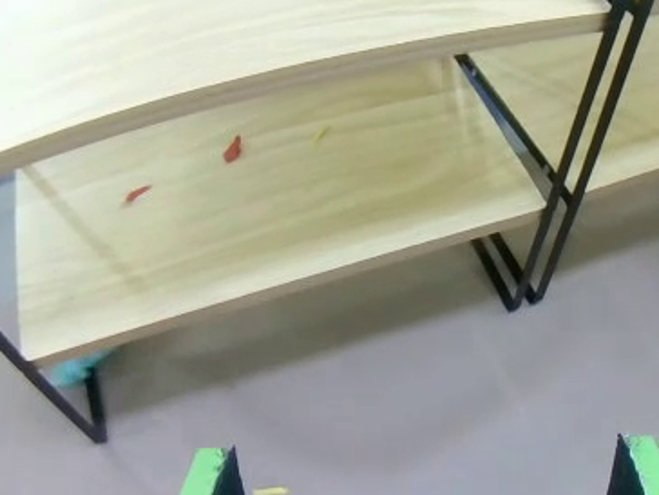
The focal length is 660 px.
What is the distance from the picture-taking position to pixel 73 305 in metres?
0.44

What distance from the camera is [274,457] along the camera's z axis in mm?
536

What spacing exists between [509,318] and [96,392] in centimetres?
39.2

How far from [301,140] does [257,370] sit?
20.9 centimetres

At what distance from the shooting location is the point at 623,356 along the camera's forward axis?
22.28 inches

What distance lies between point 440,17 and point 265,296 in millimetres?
222

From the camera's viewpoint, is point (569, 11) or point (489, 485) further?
point (489, 485)

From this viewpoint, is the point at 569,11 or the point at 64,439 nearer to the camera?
the point at 569,11

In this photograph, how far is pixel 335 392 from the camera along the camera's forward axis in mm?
566

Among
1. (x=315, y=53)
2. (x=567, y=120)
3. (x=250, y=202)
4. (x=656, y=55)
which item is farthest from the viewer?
(x=656, y=55)

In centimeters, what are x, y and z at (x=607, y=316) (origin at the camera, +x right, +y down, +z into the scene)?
(26.6, 6.5, 59.0)

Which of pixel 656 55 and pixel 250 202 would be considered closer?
pixel 250 202

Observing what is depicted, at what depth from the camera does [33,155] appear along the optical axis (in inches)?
11.51

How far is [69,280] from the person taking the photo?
45.4 centimetres

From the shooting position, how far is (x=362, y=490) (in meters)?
0.52

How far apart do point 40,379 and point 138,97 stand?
244 mm

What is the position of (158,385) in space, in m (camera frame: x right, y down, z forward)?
(-0.158, 0.123, 0.578)

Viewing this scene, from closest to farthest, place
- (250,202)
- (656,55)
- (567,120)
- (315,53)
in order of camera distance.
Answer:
(315,53) → (250,202) → (567,120) → (656,55)

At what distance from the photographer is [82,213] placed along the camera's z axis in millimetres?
488

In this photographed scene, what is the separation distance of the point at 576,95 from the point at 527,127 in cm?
6.7

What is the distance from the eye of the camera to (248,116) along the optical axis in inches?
21.03

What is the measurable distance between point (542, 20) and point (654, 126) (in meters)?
0.26

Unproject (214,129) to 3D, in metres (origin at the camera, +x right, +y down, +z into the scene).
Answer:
(-0.095, -0.096, 0.528)
